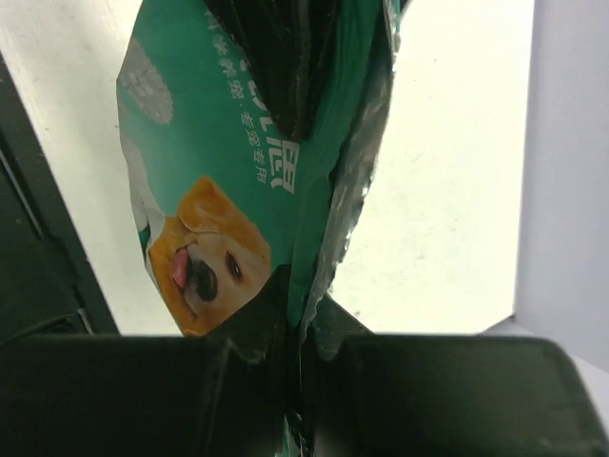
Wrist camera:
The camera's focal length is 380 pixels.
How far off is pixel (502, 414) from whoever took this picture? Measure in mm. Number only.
29
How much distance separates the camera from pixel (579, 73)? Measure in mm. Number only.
559
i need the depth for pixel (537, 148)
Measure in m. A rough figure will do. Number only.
0.65
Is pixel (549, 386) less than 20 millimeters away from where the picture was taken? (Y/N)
N.
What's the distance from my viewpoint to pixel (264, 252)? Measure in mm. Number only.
154
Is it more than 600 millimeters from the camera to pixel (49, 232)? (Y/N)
N.
